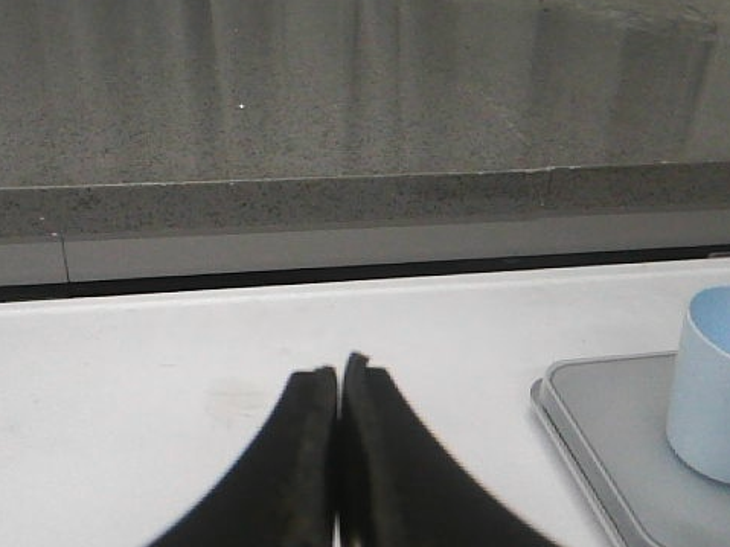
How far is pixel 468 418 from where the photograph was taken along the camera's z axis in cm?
48.7

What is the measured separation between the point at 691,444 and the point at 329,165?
12.31 inches

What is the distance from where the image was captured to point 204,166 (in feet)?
1.840

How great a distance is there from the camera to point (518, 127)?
65.8cm

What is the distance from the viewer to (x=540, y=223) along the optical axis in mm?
626

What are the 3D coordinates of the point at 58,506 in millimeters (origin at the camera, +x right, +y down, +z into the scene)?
(-167, 127, 410)

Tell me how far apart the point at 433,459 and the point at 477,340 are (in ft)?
1.547

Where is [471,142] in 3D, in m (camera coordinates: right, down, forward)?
(0.089, -0.109, 0.624)

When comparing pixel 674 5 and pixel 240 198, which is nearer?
pixel 240 198

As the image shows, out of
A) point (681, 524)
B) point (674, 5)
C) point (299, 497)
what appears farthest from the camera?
point (674, 5)

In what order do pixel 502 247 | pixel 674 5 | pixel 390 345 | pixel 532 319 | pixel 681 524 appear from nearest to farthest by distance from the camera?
pixel 681 524 → pixel 390 345 → pixel 532 319 → pixel 502 247 → pixel 674 5

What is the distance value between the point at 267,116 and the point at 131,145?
0.126 metres

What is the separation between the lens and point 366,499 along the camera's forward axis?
8.8cm

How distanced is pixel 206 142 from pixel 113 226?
0.350 ft

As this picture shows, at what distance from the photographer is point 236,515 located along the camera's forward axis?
7.7cm

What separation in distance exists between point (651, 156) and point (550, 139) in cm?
8.0

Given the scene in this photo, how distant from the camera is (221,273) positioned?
59.5 centimetres

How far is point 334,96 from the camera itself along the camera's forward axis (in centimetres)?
70.4

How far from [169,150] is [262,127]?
0.088m

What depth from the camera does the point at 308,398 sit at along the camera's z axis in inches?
4.38

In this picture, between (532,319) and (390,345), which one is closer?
(390,345)

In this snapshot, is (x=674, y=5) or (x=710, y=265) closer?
(x=710, y=265)

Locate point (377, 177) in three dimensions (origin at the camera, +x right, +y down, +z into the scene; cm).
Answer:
(0.9, -7.2, 56.1)
